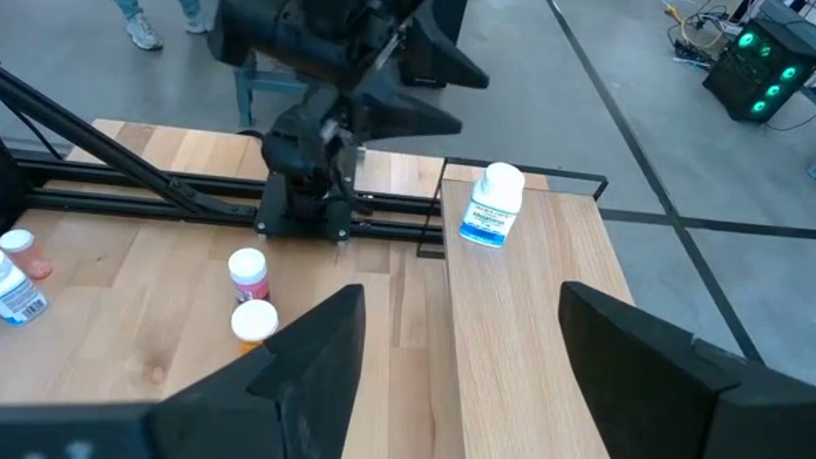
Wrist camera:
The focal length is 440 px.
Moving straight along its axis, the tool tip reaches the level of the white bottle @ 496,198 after 31.5 cm.
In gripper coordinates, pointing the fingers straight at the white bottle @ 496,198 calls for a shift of 5.7 cm to the right and 6.9 cm down.
